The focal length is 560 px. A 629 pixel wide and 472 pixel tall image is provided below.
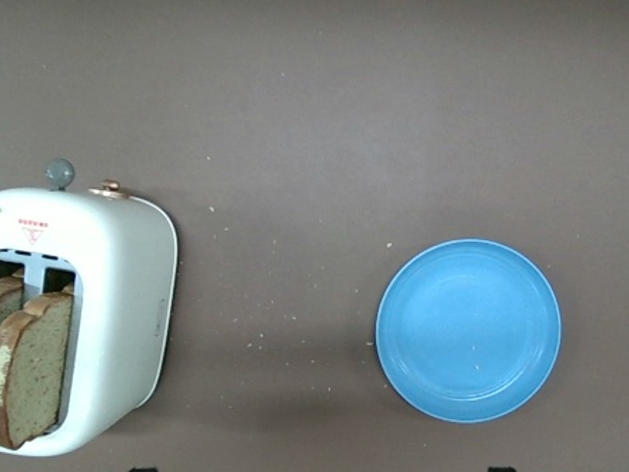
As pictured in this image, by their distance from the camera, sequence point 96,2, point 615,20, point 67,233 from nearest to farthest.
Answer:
point 67,233
point 615,20
point 96,2

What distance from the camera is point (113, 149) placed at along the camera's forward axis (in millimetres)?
621

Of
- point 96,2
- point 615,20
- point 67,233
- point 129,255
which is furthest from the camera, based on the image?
point 96,2

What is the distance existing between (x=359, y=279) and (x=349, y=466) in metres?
0.21

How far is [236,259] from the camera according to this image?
2.012 feet

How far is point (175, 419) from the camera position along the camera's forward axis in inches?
24.48

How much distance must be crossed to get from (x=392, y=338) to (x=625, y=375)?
0.878 feet

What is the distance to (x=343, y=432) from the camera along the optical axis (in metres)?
0.61

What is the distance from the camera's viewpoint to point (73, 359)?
1.515 ft

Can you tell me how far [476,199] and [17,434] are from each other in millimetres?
470

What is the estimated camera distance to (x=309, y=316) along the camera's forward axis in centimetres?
60.9

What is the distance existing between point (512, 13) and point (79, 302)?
51.1cm

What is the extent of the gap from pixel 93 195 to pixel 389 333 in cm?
32.0

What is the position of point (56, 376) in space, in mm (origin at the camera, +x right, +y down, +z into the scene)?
(-206, 114, 454)

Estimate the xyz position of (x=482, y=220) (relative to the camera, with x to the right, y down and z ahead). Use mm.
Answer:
(183, -16, 594)

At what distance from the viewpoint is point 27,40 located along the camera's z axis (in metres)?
0.62

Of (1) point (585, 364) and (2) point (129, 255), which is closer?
(2) point (129, 255)

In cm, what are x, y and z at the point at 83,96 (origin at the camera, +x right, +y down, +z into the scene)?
(-24.5, -14.8, 62.2)

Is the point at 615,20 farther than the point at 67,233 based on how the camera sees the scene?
Yes

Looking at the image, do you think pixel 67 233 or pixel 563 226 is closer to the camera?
pixel 67 233

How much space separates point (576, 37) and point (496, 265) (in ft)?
0.85

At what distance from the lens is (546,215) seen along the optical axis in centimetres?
58.8

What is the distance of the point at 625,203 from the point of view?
58.2 cm
